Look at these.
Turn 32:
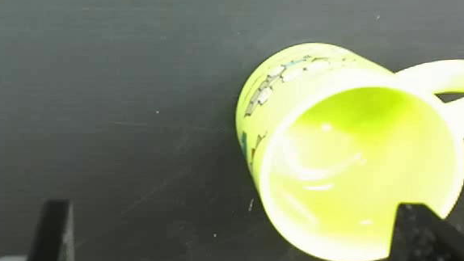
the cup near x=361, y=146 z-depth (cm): 34.2
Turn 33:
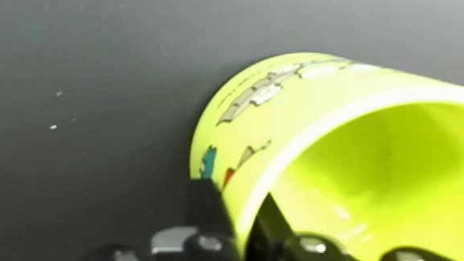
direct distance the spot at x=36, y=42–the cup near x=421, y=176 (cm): 14.2
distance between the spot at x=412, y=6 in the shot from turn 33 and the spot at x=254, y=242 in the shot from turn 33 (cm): 13.4
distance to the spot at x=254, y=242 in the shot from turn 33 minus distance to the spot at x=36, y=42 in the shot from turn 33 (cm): -6.5
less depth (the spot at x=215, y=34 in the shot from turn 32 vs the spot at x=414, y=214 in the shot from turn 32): spot at x=414, y=214 in the shot from turn 32
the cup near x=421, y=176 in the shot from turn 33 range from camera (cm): 20.7
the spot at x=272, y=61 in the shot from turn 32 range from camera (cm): 33.4
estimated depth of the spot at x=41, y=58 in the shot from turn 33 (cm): 21.6
